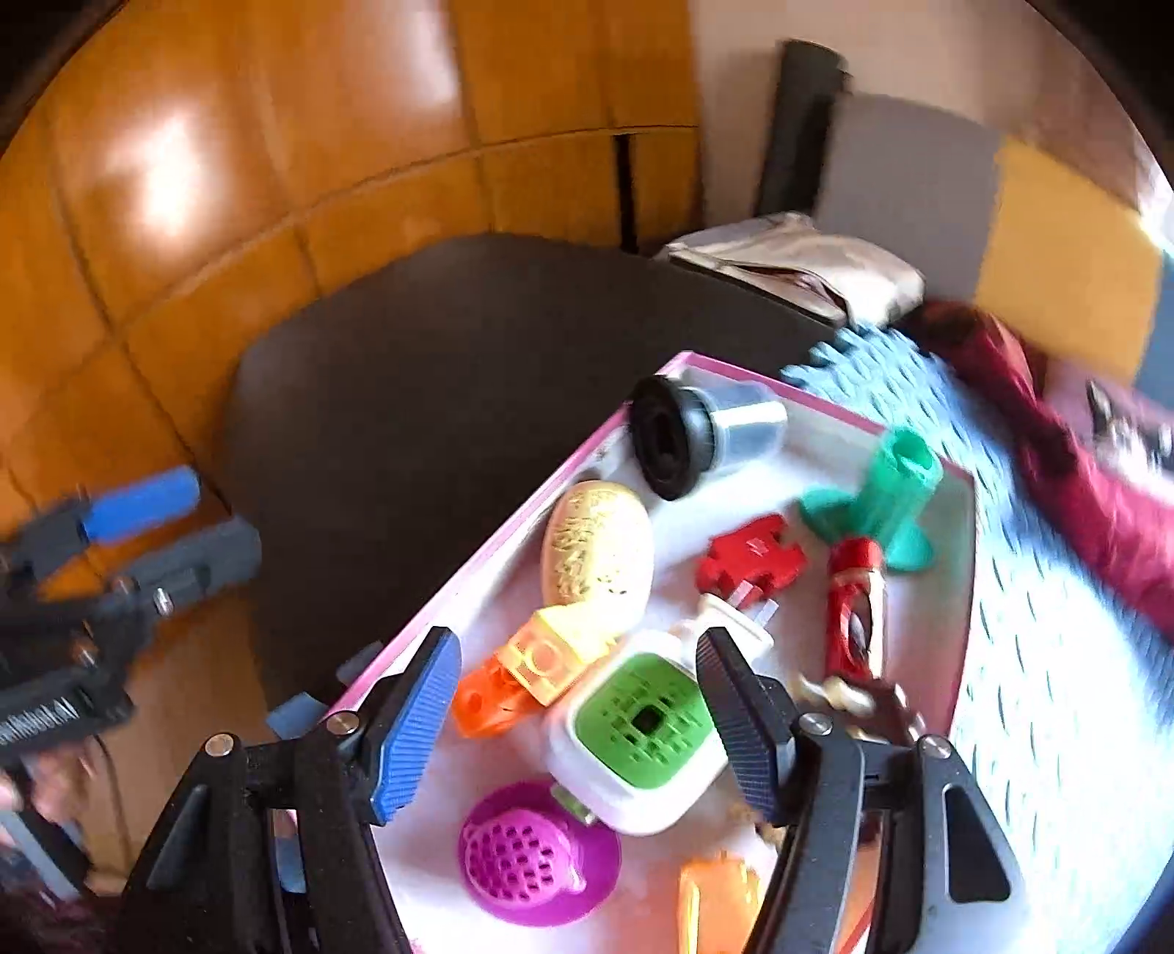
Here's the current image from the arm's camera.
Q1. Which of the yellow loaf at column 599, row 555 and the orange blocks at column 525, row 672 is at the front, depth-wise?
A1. the orange blocks

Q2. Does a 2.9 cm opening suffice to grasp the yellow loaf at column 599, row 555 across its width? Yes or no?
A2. no

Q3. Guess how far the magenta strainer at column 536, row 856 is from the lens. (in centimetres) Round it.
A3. 10 cm

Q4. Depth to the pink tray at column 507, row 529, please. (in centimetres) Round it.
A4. 19 cm

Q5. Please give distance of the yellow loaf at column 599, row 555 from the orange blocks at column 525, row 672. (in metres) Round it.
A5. 0.05 m

